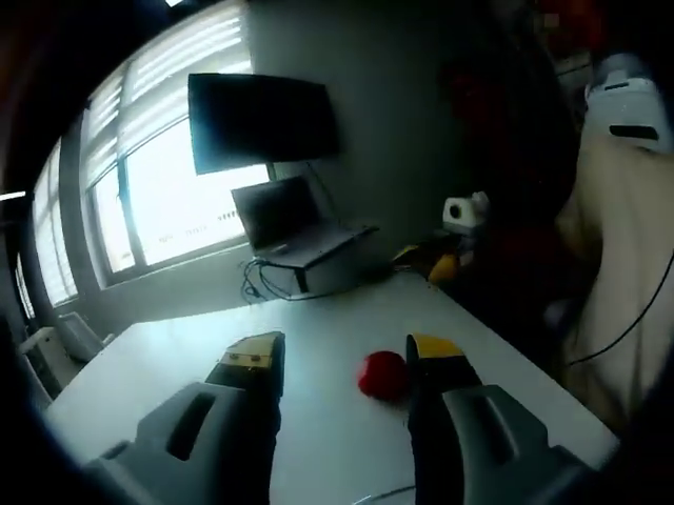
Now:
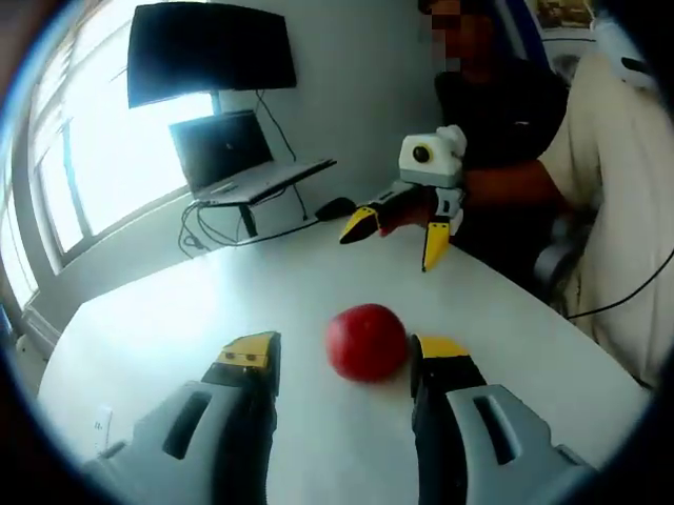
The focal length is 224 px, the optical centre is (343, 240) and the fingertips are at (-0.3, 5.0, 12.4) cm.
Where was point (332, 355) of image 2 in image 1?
[357, 380]
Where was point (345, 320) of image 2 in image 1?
[372, 359]
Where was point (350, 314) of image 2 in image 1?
[375, 353]
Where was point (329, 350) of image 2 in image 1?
[355, 378]
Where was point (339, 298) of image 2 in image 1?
[372, 345]
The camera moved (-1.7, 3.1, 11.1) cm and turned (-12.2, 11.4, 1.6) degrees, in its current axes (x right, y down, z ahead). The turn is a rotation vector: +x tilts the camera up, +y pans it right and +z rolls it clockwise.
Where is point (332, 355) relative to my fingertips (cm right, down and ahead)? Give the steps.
Match in image 1: (357, 380)
Lens distortion: too large to triangulate
Depth ≈ 14.8 cm
Right of the camera ≈ -0.8 cm
Down from the camera ≈ 8.4 cm
Offset = (right, down, depth) - fingertips = (-0.8, 8.4, 14.8) - (-0.3, 5.0, 12.4) = (-0.5, 3.4, 2.4) cm
If I closed now, would that point be between the fingertips? no
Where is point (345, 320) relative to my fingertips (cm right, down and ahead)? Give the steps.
Match in image 1: (372, 359)
Lens distortion: too large to triangulate
Depth ≈ 15.2 cm
Right of the camera ≈ 0.2 cm
Down from the camera ≈ 5.7 cm
Offset = (right, down, depth) - fingertips = (0.2, 5.7, 15.2) - (-0.3, 5.0, 12.4) = (0.5, 0.7, 2.8) cm
If I closed now, would that point be between the fingertips? no
